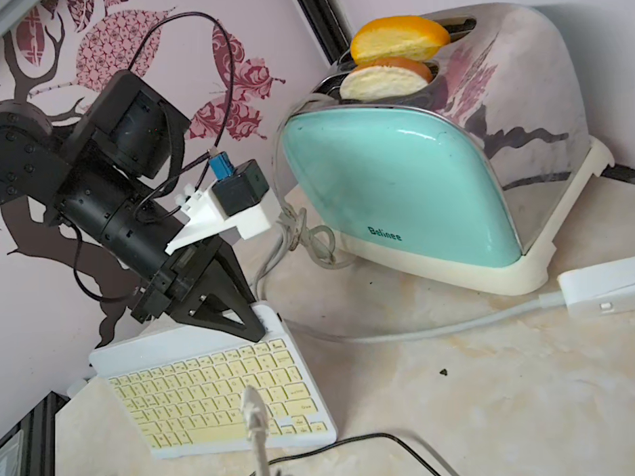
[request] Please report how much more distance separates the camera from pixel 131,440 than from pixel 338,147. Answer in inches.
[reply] Depth difference is 5.0 inches.
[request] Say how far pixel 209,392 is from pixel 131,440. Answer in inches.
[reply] Approximately 8.5 inches.
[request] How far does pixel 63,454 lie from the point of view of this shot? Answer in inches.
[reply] Close to 24.4 inches.
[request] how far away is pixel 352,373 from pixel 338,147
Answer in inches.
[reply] Best guess: 8.5 inches.
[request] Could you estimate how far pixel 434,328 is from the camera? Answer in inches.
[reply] I'd say 18.5 inches.
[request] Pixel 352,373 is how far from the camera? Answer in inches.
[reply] 18.8 inches, roughly.
